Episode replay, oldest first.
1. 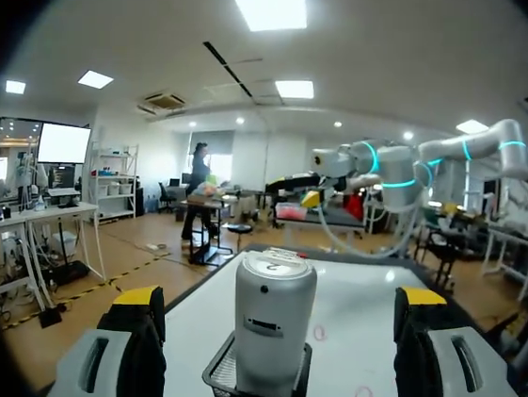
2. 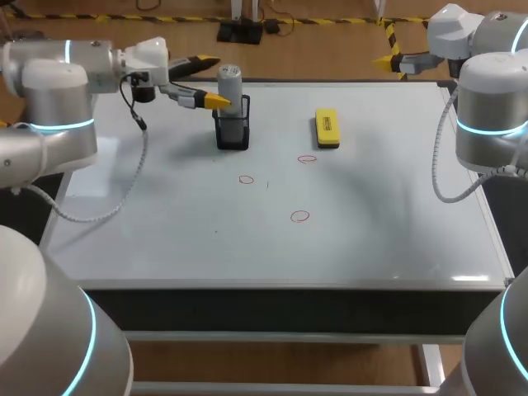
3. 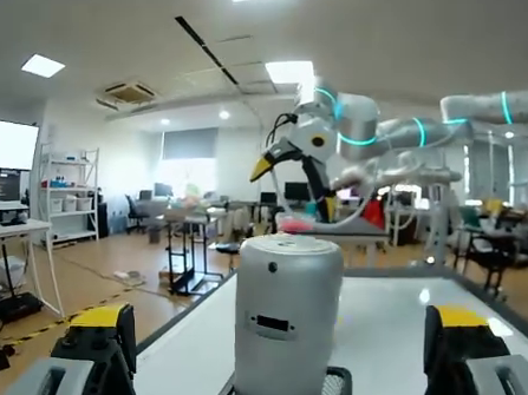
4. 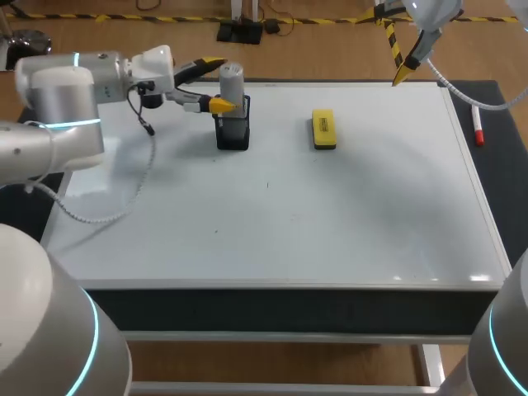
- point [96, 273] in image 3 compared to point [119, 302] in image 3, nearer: point [119, 302] in image 3
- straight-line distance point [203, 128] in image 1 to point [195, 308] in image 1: 5.51 m
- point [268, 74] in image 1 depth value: 2.58 m
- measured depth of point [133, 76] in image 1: 2.29 m
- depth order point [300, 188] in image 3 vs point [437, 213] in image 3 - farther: point [300, 188] in image 3
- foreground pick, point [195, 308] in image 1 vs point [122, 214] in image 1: point [195, 308] in image 1
